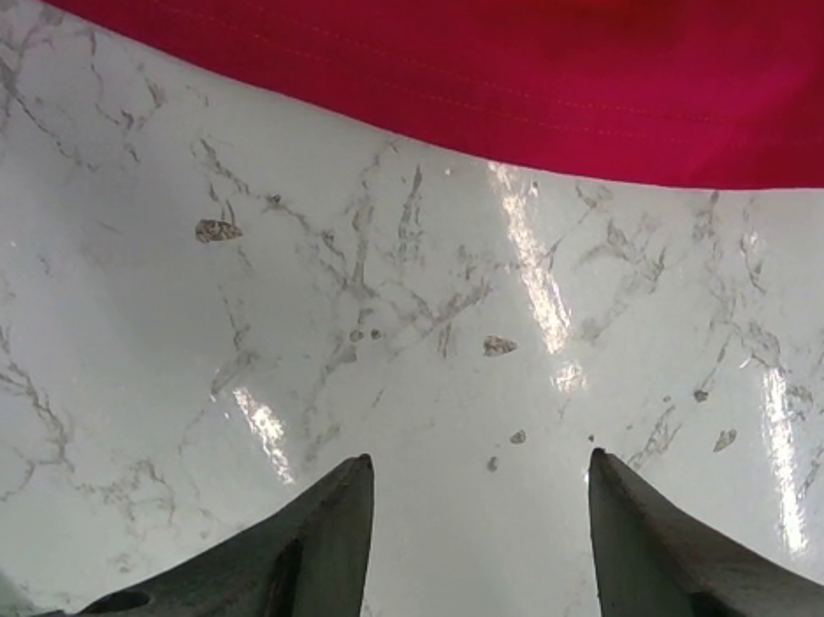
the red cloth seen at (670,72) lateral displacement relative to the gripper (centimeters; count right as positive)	5
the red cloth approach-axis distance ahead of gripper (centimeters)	10
